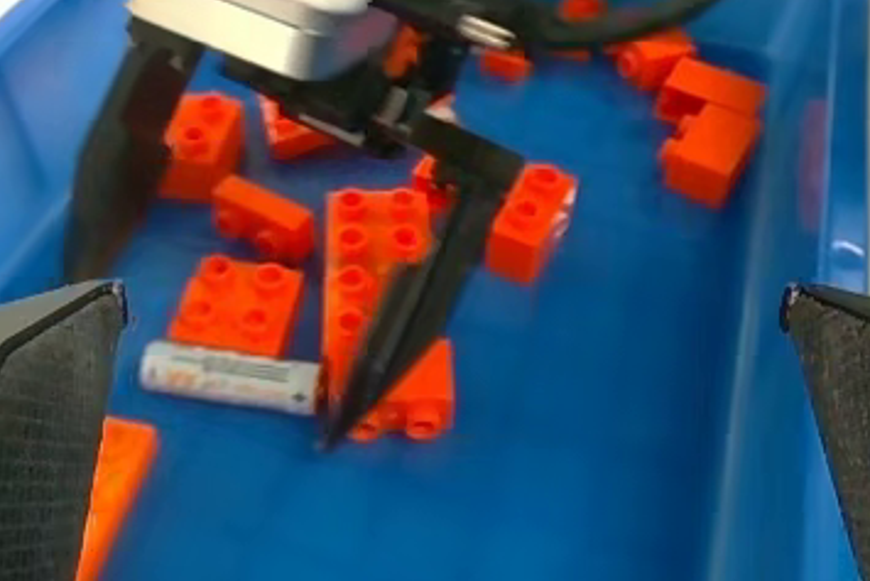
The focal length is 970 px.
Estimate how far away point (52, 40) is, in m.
0.279
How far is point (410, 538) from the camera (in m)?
0.224
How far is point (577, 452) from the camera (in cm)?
23.8
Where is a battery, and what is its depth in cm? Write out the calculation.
Location: (185, 371)
Opposite edges: (140, 364), (319, 391)
Size in the image = sqrt((319 - 140)**2 + (391 - 364)**2) = 181 px
True size ~ 4.8 cm
Distance = focal length * true size / size in the image = 970 * 4.8 / 181 = 25.7 cm
